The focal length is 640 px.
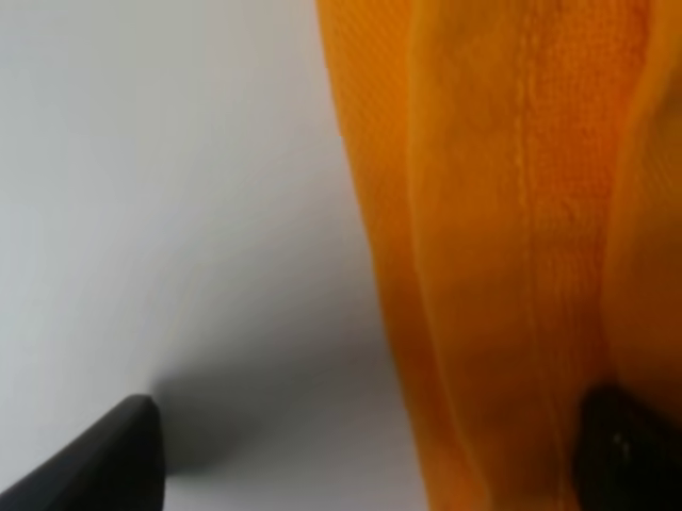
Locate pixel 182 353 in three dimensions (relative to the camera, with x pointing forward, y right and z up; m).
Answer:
(0.121, -0.031, -0.018)

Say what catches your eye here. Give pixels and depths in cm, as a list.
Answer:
- towel (512, 244): 11.1 cm

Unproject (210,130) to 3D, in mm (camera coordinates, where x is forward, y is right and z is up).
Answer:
(112, -24, 22)

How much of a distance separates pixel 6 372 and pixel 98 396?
17 mm

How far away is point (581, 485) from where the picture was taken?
123mm

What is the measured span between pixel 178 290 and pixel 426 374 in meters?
0.05

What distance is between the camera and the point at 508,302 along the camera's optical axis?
0.371 feet

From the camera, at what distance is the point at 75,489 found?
0.289 ft

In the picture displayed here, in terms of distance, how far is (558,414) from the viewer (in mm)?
117

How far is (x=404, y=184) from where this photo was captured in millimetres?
116

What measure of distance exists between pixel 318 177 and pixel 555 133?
1.62 inches

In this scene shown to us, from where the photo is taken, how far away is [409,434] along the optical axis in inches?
5.01

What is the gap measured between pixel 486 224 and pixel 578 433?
43 millimetres

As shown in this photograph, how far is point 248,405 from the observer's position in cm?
12.5

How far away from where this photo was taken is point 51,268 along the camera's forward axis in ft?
0.38
